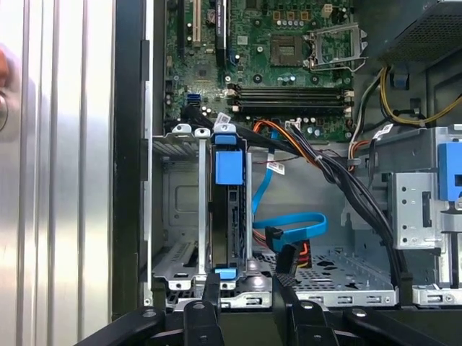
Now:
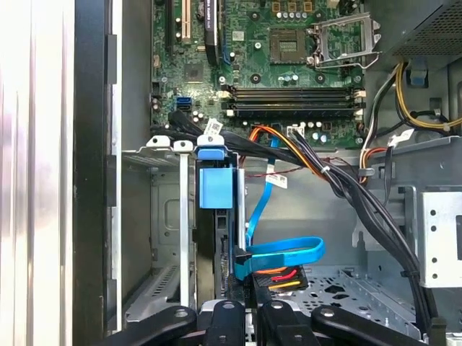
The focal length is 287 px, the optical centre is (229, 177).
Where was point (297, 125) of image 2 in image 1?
[294, 120]
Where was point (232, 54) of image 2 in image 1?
[237, 56]
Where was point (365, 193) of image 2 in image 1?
[352, 179]
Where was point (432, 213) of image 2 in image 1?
[403, 189]
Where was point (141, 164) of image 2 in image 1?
[158, 152]
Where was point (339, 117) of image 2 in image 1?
[331, 114]
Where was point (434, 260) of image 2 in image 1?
[404, 227]
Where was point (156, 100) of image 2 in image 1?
[169, 96]
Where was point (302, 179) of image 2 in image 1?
[297, 168]
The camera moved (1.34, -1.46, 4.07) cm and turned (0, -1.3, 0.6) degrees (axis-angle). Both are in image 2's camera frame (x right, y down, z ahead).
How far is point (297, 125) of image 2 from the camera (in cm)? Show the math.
Same point in image 1: (294, 120)
Lens distortion: small
Without the rotation = (294, 120) rotated by (0, 1.3, -0.6) degrees = (300, 119)
Shift in y = 119 − 125 = -6 px, too small to triangulate
Depth by eye ≈ 32.4 cm
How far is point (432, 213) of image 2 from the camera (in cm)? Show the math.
Same point in image 1: (403, 189)
Lens distortion: small
Without the rotation = (403, 189) rotated by (0, 1.3, -0.6) degrees = (412, 187)
Shift in y = 187 − 213 = -26 px
Pixels from centre = 187 − 177 = 10 px
Depth = (focal length × move down − pixels from centre × move ahead) / shift = (287 × (-1.46) − 10 × 4.07) / (-26) = (-419.02 − 40.7) / (-26) = -459.72 / (-26) = 17.7 cm
